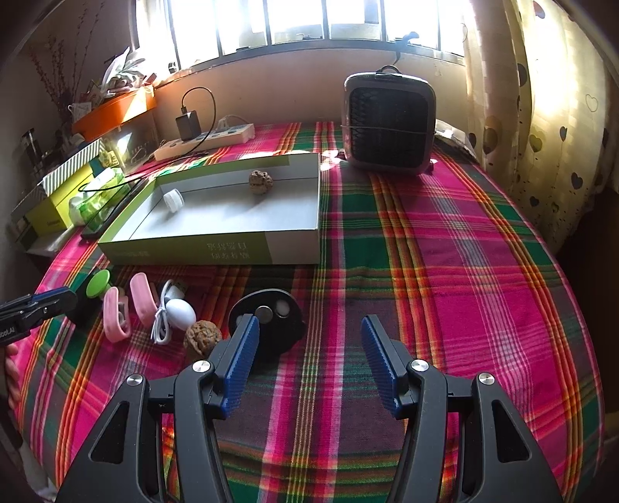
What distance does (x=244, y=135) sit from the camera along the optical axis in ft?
1.403

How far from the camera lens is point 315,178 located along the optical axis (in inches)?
11.12

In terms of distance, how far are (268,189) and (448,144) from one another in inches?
14.81

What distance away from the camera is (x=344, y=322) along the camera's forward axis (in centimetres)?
15.2

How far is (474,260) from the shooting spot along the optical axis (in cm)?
17.6

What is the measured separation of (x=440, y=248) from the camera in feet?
0.622

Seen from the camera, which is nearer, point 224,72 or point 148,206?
point 148,206

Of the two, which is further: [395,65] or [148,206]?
[395,65]

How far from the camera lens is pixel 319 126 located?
0.479 meters

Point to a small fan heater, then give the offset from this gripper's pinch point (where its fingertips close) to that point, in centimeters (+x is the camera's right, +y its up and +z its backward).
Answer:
(389, 124), offset (9.4, 19.4, -10.5)

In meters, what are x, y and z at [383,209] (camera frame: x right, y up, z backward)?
(0.077, 0.051, -0.234)

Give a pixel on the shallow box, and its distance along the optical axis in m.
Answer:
[186,252], 0.185 m

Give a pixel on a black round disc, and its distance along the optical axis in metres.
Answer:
(271, 321), 0.137 metres

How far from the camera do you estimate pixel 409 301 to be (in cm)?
15.8

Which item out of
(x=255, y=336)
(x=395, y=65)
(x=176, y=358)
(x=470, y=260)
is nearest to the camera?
(x=255, y=336)

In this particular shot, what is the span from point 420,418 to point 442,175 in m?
0.333

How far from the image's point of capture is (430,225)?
211 millimetres

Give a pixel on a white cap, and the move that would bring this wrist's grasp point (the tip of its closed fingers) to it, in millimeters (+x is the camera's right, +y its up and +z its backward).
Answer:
[172, 199], offset (-166, 109, -122)

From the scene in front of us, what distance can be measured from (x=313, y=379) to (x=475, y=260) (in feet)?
0.559

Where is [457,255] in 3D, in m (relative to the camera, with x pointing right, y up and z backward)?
(0.133, 0.003, -0.182)

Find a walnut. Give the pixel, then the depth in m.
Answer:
[202, 336], 0.126 m

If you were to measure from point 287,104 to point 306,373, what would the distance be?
0.595 metres
